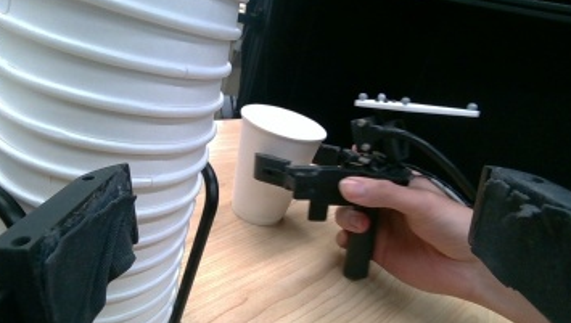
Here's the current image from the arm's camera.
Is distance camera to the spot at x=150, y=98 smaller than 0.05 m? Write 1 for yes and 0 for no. 0
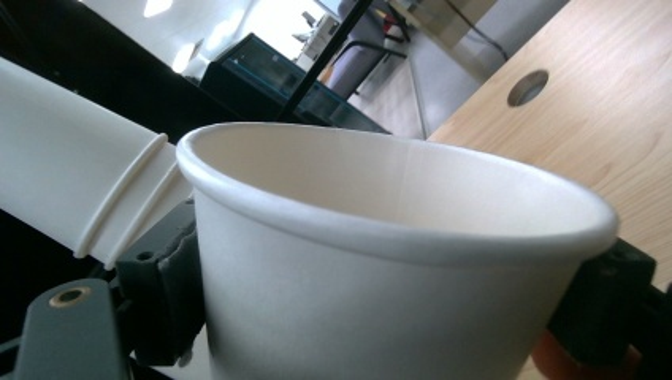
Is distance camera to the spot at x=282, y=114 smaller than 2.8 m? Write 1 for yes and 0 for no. 1
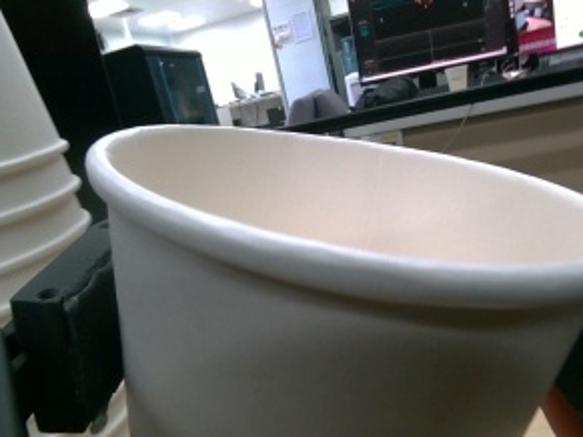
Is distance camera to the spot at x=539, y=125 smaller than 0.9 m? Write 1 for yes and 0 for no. 0
